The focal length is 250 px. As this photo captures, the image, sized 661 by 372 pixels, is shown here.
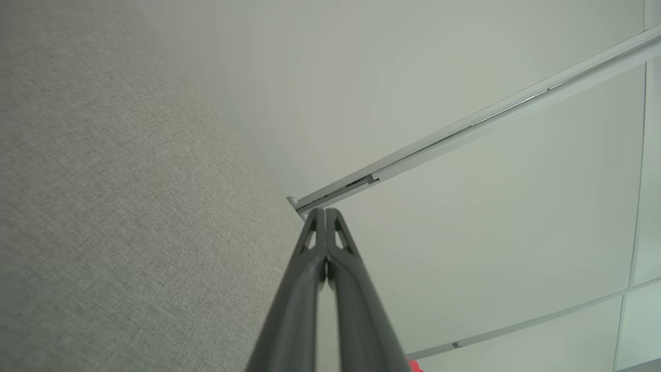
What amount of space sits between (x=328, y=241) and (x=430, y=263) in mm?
963

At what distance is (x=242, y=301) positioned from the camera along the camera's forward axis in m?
0.230

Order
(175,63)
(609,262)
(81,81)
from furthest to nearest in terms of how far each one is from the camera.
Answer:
(609,262), (175,63), (81,81)

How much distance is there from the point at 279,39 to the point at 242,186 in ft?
1.486

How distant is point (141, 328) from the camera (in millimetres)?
152

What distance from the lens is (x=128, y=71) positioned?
24.5 centimetres

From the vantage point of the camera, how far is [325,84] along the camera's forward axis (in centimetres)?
65.6

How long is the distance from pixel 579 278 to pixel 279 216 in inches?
45.59

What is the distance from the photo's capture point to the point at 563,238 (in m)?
0.820

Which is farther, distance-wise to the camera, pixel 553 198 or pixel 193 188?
pixel 553 198

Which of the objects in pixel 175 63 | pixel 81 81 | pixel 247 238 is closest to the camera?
pixel 81 81

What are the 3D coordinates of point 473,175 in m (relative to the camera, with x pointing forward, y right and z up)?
(0.754, 0.429, 0.017)

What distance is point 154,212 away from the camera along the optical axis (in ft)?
0.642

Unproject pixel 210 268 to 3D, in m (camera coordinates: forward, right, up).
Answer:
(0.216, -0.101, -0.075)

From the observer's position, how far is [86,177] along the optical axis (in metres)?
0.163

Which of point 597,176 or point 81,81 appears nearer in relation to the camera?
point 81,81

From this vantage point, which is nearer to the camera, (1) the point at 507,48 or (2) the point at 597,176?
(1) the point at 507,48

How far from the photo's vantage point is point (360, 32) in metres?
0.593

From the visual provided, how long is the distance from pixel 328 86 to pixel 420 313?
3.211ft

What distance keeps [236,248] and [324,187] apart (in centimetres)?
55.3

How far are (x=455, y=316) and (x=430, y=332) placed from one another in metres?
0.142

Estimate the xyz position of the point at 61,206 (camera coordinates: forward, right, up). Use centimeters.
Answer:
(14.3, -15.8, -1.5)

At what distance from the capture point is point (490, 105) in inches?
25.99
